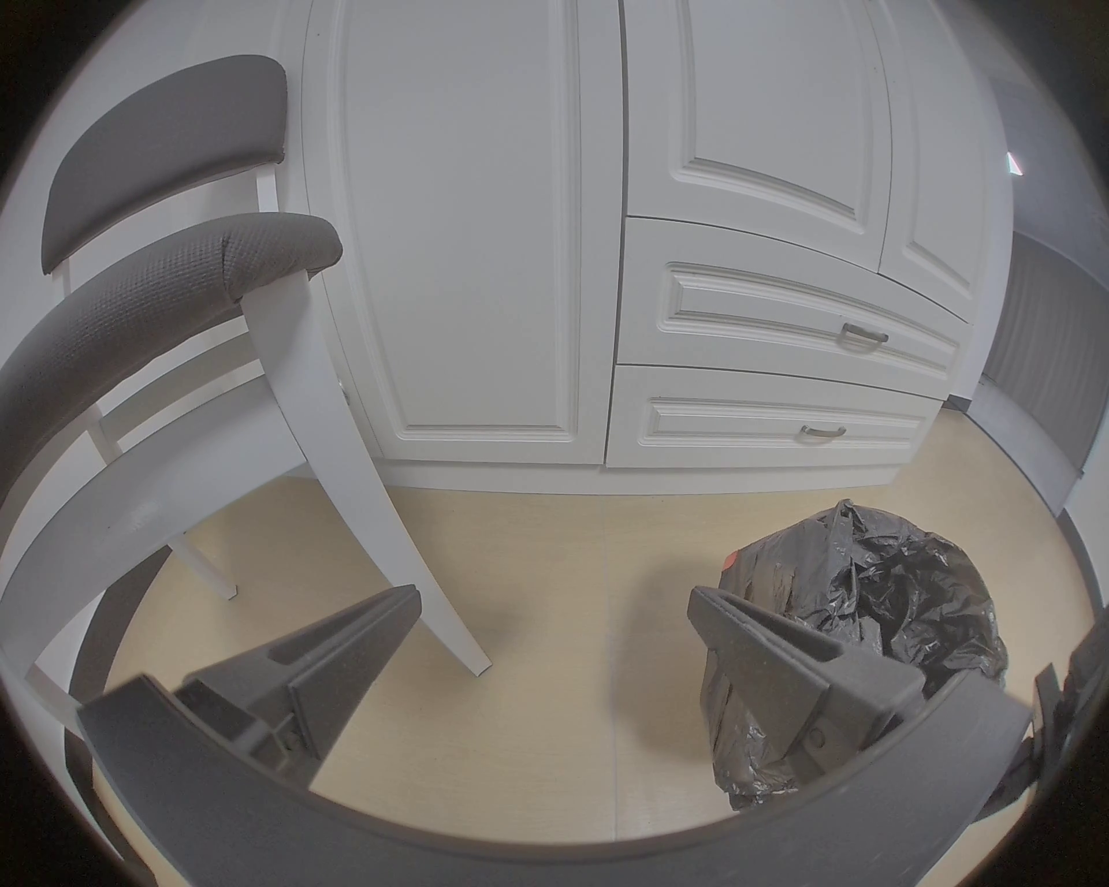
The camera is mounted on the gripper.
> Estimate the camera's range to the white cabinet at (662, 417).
43.5 centimeters
